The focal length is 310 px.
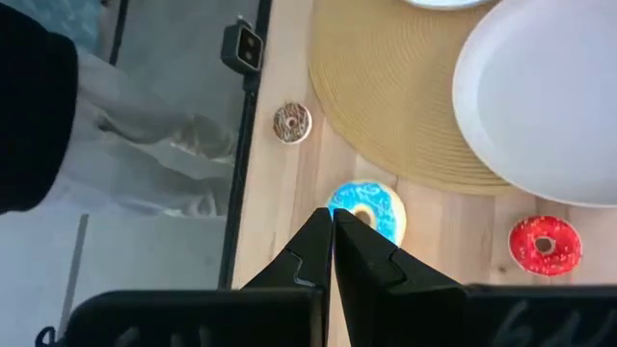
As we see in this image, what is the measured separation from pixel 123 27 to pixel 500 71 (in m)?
2.541

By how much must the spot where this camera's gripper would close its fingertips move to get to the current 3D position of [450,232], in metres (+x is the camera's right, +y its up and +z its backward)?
(0.125, -0.037, -0.186)

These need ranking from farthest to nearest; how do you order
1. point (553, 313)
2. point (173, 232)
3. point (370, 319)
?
1. point (173, 232)
2. point (370, 319)
3. point (553, 313)

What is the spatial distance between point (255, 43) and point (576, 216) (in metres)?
0.373

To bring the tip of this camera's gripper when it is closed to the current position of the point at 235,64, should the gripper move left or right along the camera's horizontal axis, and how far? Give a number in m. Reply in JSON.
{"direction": "left", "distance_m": 0.097}

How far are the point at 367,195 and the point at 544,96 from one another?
6.98 inches

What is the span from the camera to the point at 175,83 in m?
1.848

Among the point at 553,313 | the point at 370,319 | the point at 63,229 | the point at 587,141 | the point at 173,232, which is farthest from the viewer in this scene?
the point at 63,229

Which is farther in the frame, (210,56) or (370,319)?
(210,56)

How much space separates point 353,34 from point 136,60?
2.126m

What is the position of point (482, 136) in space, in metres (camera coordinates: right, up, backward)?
(0.159, 0.034, -0.283)

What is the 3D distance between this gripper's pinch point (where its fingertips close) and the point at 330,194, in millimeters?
241

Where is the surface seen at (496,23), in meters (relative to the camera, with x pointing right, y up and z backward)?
(0.172, 0.137, -0.282)

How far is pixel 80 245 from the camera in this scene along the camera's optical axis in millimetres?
1718

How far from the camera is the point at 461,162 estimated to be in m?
0.297

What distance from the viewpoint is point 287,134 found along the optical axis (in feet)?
1.186

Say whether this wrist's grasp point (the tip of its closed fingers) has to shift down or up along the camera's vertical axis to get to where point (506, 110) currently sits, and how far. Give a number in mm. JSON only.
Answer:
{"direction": "up", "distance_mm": 77}

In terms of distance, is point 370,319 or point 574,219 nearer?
point 370,319

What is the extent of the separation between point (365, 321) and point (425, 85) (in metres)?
0.300

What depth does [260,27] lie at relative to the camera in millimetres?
421

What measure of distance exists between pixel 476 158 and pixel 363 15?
20.3cm

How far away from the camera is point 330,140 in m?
0.358

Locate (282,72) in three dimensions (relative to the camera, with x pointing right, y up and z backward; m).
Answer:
(-0.031, 0.128, -0.397)

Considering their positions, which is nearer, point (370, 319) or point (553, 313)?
point (553, 313)

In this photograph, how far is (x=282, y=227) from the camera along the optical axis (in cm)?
36.8

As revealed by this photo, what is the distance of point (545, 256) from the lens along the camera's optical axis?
24.8 cm

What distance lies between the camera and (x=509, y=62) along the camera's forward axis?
28.5 cm
